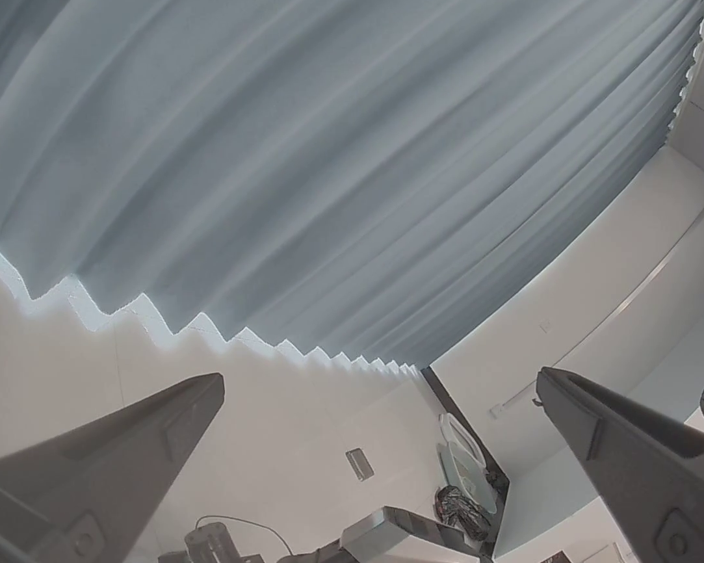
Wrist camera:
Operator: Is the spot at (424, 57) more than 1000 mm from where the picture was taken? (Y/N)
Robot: N
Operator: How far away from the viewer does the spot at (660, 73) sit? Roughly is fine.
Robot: About 1068 mm
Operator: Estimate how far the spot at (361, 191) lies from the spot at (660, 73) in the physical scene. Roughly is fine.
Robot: About 1716 mm
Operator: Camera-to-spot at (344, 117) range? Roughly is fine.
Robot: About 669 mm
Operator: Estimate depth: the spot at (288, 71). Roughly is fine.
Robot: About 516 mm
